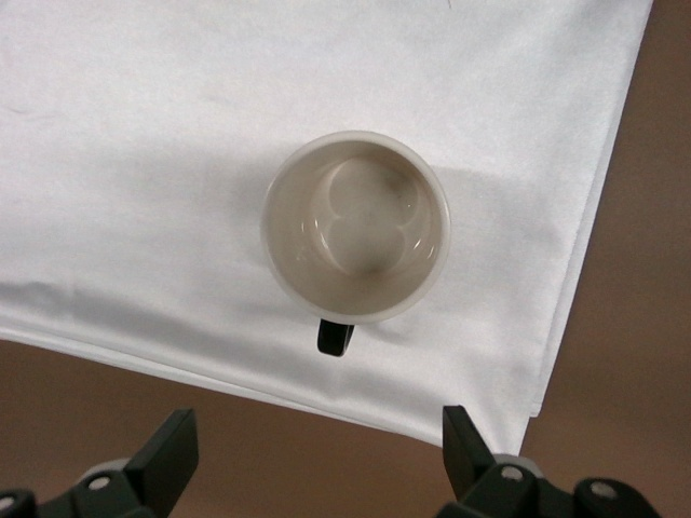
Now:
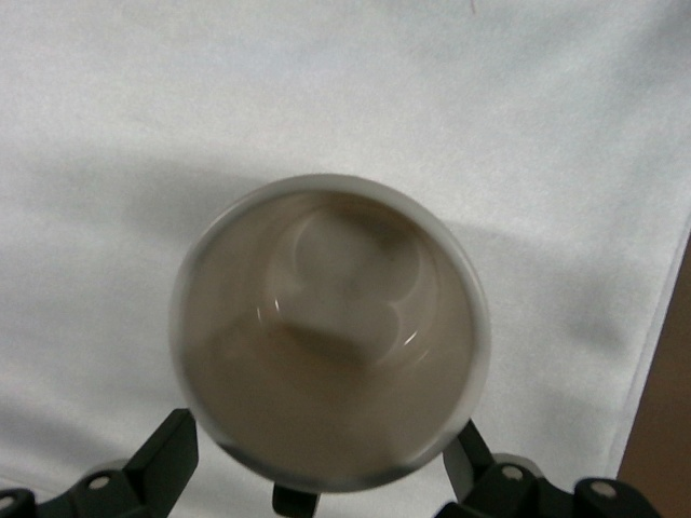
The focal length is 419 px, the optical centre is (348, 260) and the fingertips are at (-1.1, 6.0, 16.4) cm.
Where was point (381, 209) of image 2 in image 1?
[390, 157]
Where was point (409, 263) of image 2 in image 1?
[411, 197]
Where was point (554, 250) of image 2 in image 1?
[513, 178]
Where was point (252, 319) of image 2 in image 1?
[307, 240]
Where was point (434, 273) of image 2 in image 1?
[428, 203]
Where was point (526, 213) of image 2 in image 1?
[492, 152]
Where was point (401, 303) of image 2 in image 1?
[405, 226]
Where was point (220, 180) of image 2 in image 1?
[273, 140]
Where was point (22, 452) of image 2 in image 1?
[145, 339]
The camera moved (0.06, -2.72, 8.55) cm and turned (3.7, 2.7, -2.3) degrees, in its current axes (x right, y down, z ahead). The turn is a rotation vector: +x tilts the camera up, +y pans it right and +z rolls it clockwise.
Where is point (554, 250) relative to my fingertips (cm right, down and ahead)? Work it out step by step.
Same point in image 1: (513, 178)
Lens distortion: small
Corrected for the turn = (513, 178) rotated by (-3.7, -2.7, 2.3) degrees = (492, 213)
Disparity in x = 492 − 554 = -62 px
Pixels from centre = 492 − 348 = 144 px
Depth = (focal length × move right − pixels from centre × move ahead) ÷ disparity = (419 × 0.06 − 144 × 8.55) ÷ (-62) = (25.14 − 1231.2) ÷ (-62) = -1206.06 ÷ (-62) = 19.5 cm
Right of the camera = (x − centre x) × depth ÷ focal length = (554 − 348) × 19.5 ÷ 419 = 9.6 cm
Down from the camera = (y − centre y) × depth ÷ focal length = (250 − 260) × 19.5 ÷ 419 = -0.5 cm
Offset = (right, down, depth) − fingertips = (9.6, -0.5, 19.5) − (-1.1, 6.0, 16.4) = (10.7, -6.5, 3.1) cm
Between the fingers? no
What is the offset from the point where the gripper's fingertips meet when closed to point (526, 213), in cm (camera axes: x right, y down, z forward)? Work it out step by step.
Same point in image 1: (492, 152)
Lens distortion: small
Corrected for the turn = (492, 152) rotated by (-3.7, -2.7, 2.3) degrees = (472, 187)
Disparity in x = 472 − 526 = -54 px
Pixels from centre = 472 − 348 = 124 px
Depth = (focal length × move right − pixels from centre × move ahead) ÷ disparity = (419 × 0.06 − 124 × 8.55) ÷ (-54) = (25.14 − 1060.2) ÷ (-54) = -1035.06 ÷ (-54) = 19.2 cm
Right of the camera = (x − centre x) × depth ÷ focal length = (526 − 348) × 19.2 ÷ 419 = 8.2 cm
Down from the camera = (y − centre y) × depth ÷ focal length = (213 − 260) × 19.2 ÷ 419 = -2.2 cm
Offset = (right, down, depth) − fingertips = (8.2, -2.2, 19.2) − (-1.1, 6.0, 16.4) = (9.3, -8.2, 2.8) cm
Between the fingers? no
